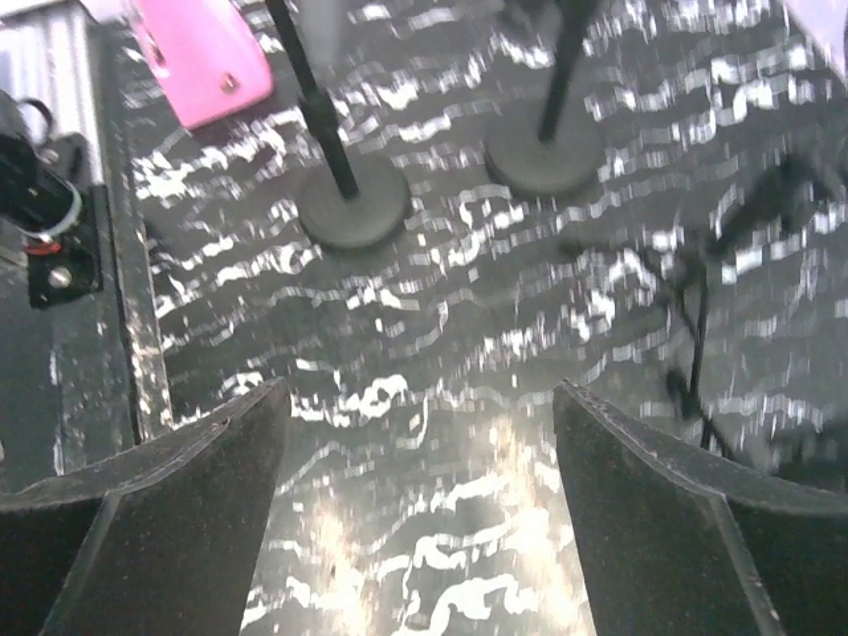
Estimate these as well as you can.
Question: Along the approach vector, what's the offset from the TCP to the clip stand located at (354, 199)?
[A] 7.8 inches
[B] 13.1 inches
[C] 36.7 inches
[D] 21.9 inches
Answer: [B] 13.1 inches

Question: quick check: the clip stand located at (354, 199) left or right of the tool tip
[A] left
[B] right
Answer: [A] left

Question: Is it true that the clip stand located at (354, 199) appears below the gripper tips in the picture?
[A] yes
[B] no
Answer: [B] no

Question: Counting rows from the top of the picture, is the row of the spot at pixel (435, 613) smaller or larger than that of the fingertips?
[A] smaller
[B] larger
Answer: [B] larger

